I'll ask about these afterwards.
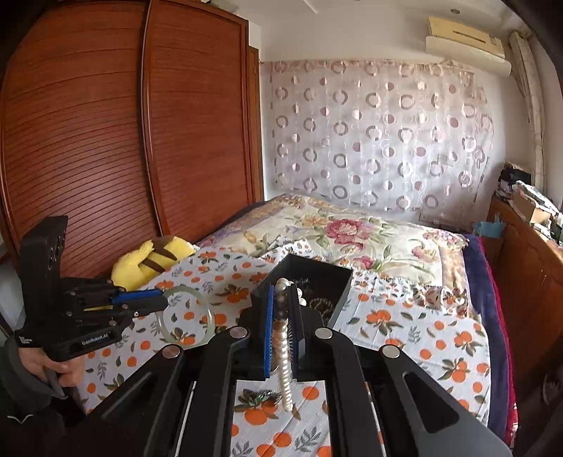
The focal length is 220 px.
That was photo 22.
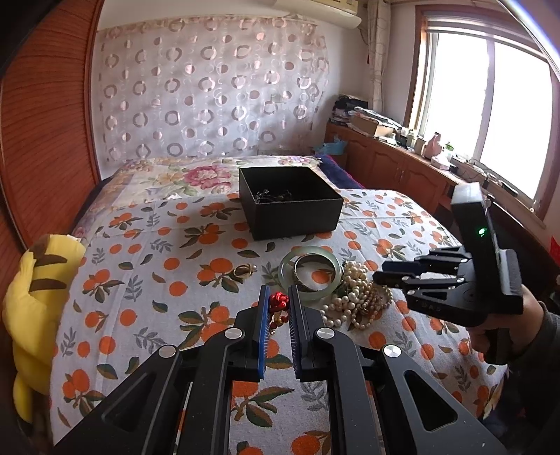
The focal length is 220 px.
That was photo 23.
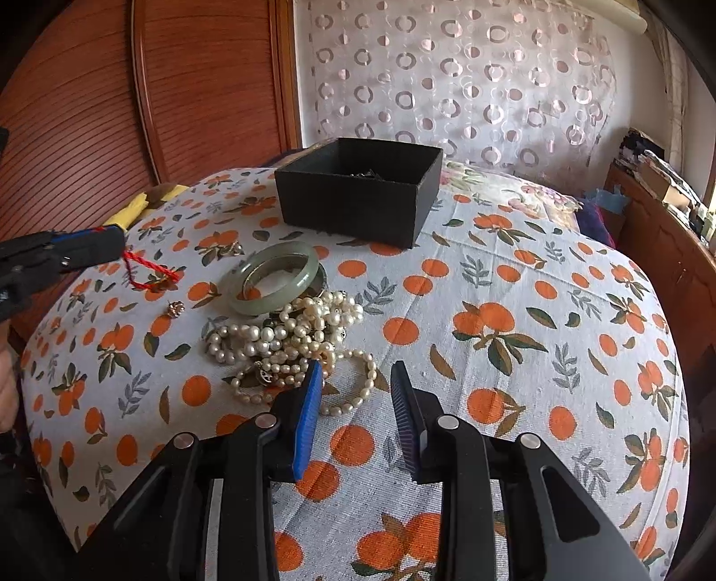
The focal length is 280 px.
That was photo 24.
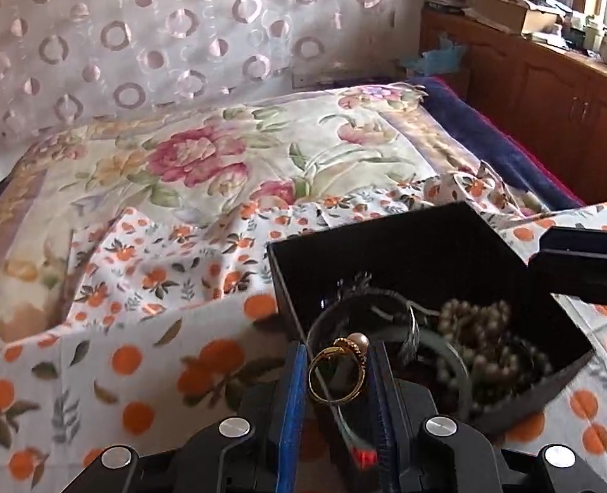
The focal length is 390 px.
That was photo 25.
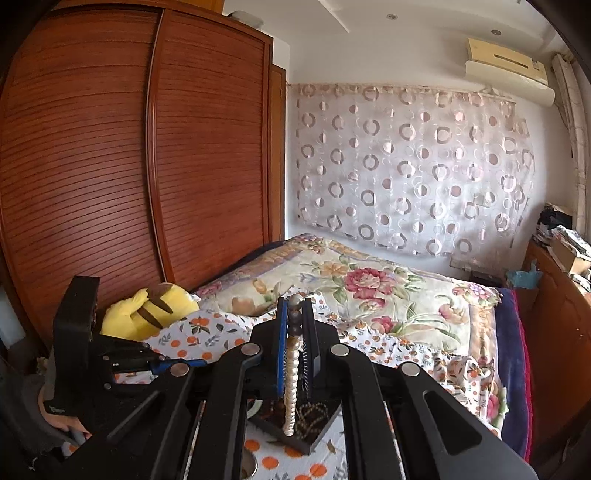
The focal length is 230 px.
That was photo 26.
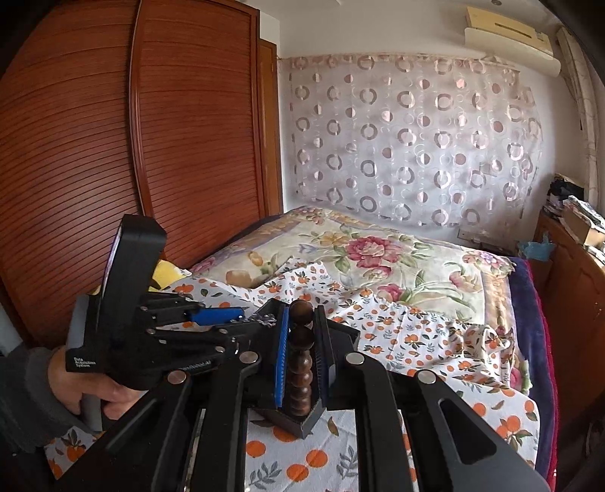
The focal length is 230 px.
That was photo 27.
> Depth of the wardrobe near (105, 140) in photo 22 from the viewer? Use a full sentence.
The wardrobe near (105, 140) in photo 22 lies at roughly 0.587 m from the camera.
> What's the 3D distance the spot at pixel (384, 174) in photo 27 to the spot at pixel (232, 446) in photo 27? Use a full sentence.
The spot at pixel (384, 174) in photo 27 and the spot at pixel (232, 446) in photo 27 are 2.037 m apart.
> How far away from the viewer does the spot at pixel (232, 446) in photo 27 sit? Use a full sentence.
The spot at pixel (232, 446) in photo 27 is at a depth of 0.044 m.
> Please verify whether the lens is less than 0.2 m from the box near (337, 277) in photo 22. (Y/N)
N
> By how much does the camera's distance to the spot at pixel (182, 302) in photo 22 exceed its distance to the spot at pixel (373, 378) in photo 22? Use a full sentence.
The depth gap between the spot at pixel (373, 378) in photo 22 and the farther spot at pixel (182, 302) in photo 22 is 0.310 m.
